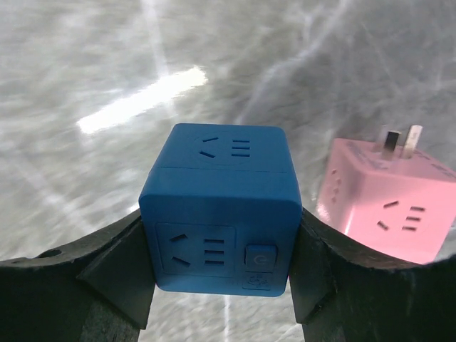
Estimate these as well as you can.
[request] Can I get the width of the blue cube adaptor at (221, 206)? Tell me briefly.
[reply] That'd be about 5.9 cm.
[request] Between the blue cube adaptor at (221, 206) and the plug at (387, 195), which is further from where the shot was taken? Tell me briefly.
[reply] I'd go with the plug.
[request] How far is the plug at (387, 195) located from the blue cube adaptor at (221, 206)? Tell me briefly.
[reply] That's roughly 9.7 cm.
